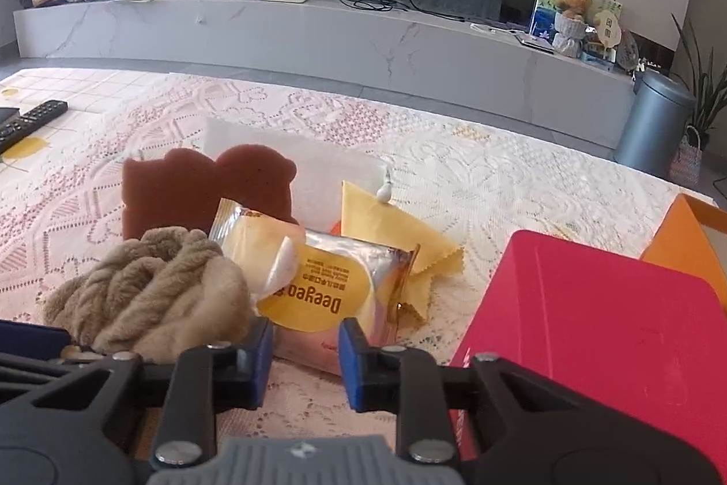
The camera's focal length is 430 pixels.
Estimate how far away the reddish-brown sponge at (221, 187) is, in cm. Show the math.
Actual size: about 11.2 cm
Opposite edges: (122, 197), (291, 181)
Size in pixels = sqrt((291 - 122)^2 + (197 - 181)^2) = 170 px
Distance from the camera = focal length * actual size / size in pixels = 430 * 11.2 / 170 = 28.3 cm
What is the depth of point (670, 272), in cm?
13.6
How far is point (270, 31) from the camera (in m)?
1.625
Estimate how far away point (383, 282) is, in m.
0.229
